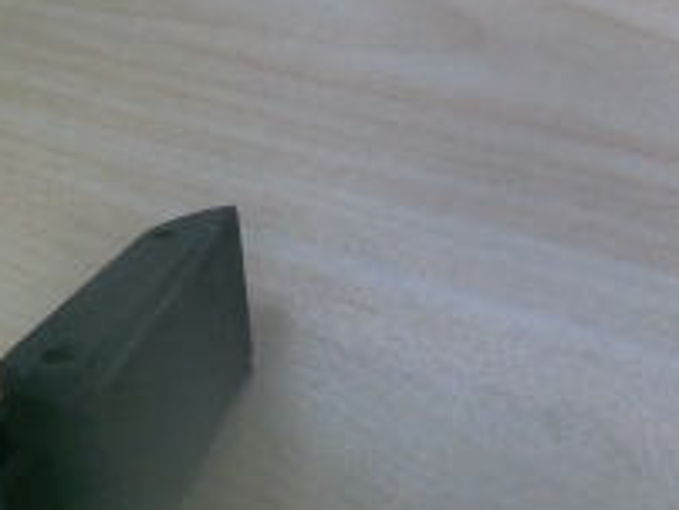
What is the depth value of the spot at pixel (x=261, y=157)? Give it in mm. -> 130 mm
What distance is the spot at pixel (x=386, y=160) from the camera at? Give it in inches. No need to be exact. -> 5 in
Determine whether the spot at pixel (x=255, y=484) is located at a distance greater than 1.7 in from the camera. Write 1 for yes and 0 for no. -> 1
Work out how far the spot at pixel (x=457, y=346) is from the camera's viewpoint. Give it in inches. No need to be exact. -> 4 in
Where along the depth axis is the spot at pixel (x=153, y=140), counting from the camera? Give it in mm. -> 134 mm
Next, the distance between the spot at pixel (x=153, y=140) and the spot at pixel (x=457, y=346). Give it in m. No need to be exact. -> 0.06 m
